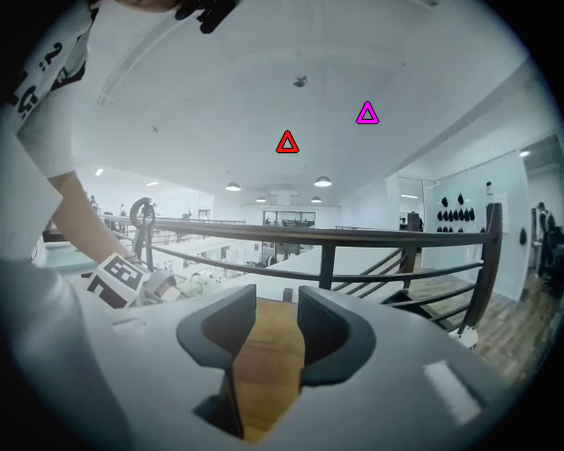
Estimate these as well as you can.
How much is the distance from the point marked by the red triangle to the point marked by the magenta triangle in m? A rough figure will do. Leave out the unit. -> 2.1
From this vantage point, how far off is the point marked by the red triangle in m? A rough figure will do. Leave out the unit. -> 3.3
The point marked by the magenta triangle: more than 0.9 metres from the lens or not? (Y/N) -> Y
